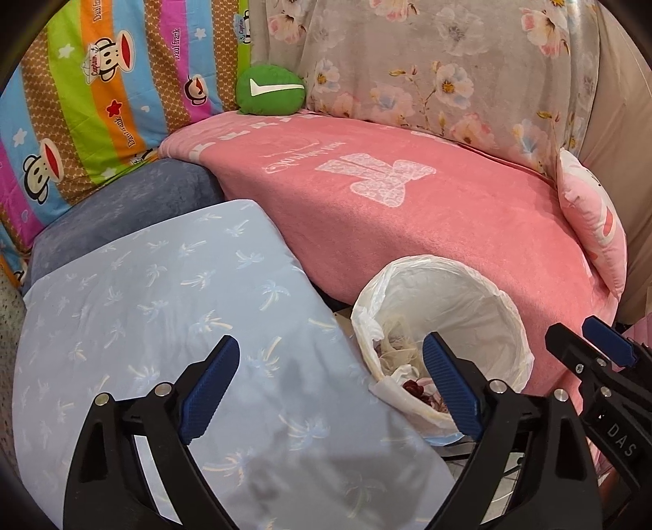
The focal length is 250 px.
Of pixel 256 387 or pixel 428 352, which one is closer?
pixel 428 352

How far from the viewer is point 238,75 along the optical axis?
0.907m

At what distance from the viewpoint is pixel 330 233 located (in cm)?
48.5

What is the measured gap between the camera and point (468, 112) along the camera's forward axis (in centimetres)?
68.7

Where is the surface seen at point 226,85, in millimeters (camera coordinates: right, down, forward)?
(-504, -866, 891)

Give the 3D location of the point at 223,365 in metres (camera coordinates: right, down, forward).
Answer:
(-0.046, 0.042, 0.094)

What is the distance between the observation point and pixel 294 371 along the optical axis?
0.253 meters

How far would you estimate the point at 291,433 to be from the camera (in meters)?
0.203

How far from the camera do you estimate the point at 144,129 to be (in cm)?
67.9

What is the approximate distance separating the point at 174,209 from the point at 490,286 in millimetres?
804

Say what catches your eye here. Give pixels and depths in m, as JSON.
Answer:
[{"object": "pale blue palm-print cushion", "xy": [143, 306], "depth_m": 0.294}, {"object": "white liner", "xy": [408, 273], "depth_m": 0.370}]

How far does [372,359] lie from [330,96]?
114.6 centimetres

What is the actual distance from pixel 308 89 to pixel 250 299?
1.147m

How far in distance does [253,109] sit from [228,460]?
4.229 feet

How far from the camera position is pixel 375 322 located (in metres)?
0.285

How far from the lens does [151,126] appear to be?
0.699m

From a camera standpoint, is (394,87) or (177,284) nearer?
(177,284)

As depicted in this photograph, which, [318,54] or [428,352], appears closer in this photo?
[428,352]
